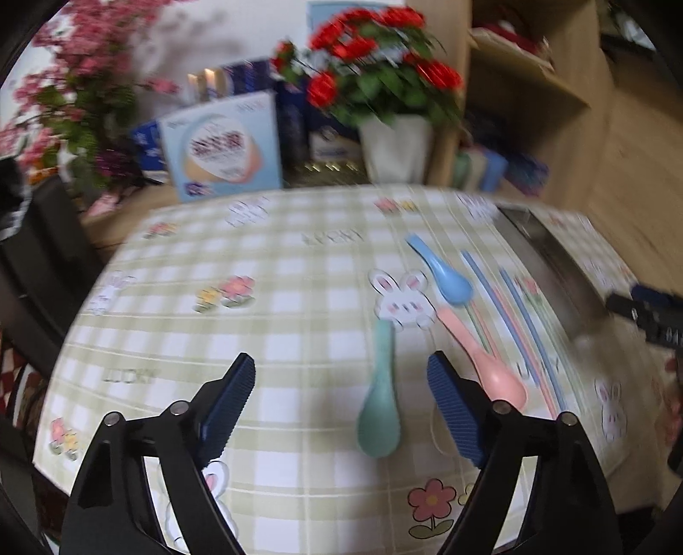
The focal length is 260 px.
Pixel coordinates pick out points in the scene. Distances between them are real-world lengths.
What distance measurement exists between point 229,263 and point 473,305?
333mm

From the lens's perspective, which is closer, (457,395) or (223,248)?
(457,395)

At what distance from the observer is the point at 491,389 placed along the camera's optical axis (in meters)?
0.21

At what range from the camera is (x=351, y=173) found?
0.64 metres

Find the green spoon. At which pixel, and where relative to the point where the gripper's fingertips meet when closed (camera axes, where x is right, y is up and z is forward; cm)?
(380, 410), offset (3.4, -6.9, 6.6)

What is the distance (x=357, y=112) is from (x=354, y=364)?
414mm

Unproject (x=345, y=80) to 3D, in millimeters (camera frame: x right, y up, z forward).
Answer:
(9, 326, 330)

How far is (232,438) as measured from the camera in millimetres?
188

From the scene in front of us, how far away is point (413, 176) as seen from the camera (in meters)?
0.52

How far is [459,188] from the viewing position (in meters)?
0.58

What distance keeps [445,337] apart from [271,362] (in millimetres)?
184

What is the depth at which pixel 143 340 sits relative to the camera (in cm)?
25.3

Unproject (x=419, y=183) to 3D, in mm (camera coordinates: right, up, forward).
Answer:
(180, 226, 540)

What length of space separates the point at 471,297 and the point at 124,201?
3.241 feet

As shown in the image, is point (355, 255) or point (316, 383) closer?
point (316, 383)

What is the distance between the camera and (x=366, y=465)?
17.7cm

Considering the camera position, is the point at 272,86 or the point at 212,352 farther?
the point at 272,86

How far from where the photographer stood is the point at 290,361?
9.74 inches
